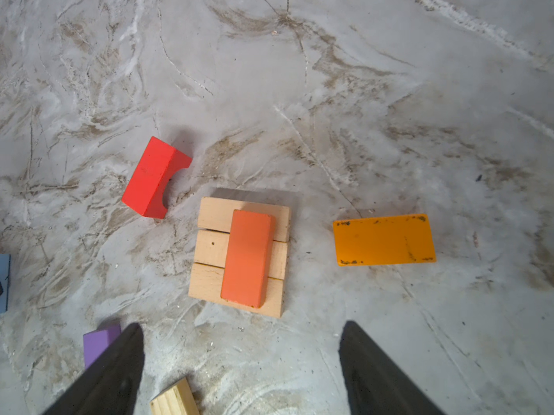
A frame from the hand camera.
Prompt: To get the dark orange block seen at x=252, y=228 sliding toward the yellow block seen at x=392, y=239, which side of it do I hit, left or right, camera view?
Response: left

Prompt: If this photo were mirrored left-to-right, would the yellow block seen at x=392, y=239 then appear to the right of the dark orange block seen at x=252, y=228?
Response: no

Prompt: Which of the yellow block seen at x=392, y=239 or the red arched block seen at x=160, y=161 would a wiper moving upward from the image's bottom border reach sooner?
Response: the yellow block

